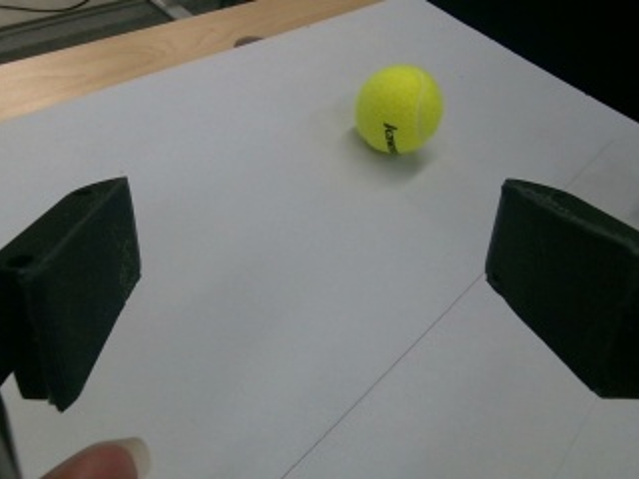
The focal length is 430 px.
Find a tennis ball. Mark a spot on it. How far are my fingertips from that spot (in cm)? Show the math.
Where the fingertips would meet: at (304, 220), depth ≈ 10.8 cm
Tennis ball: at (398, 100), depth ≈ 30.8 cm
Ahead = object depth - fingertip depth = 30.8 - 10.8 = 20.0 cm
Right of the fingertips ≈ 7.6 cm
Down from the fingertips ≈ -9.4 cm
Straight-line distance = sqrt(ahead^2 + right^2 + down^2) = sqrt(20.0^2 + 7.6^2 + (-9.4)^2) = 23.4 cm
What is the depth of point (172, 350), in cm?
22.6
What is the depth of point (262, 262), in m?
0.268
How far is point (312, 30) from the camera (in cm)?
46.2
